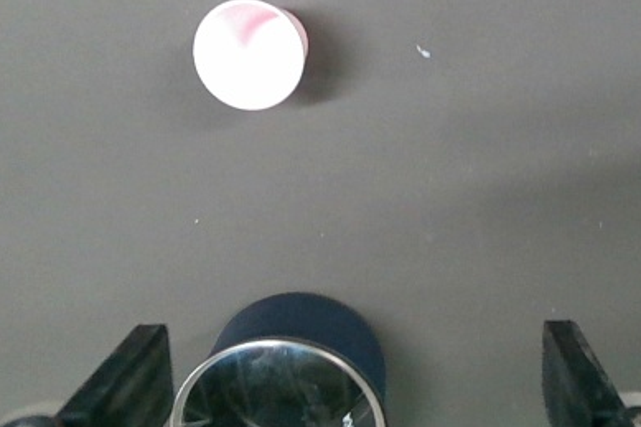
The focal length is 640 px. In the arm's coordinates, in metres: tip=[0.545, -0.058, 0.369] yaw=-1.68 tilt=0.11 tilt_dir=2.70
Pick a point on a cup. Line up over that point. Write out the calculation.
Cup: pixel (249, 45)
Where the gripper would land: (402, 111)
Gap right in the picture ≈ -0.108 m
Gap up in the picture ≈ 0.061 m
Picture right, in the arm's axes = (cos(yaw), sin(yaw)) = (cos(-1.68), sin(-1.68)) = (-0.109, -0.994)
Picture up, in the arm's axes = (-sin(yaw), cos(yaw)) = (0.994, -0.109)
Move = gap right × picture right + gap up × picture up = -0.108 × (-0.109, -0.994) + 0.061 × (0.994, -0.109) = (0.072, 0.101) m
Target = tip + move = (0.545, -0.058) + (0.072, 0.101) = (0.617, 0.043) m
Distance to move = √(0.072² + 0.101²) = 0.124 m
Already lined up (within 0.02 m)? 0.124 ≥ 0.02, so no
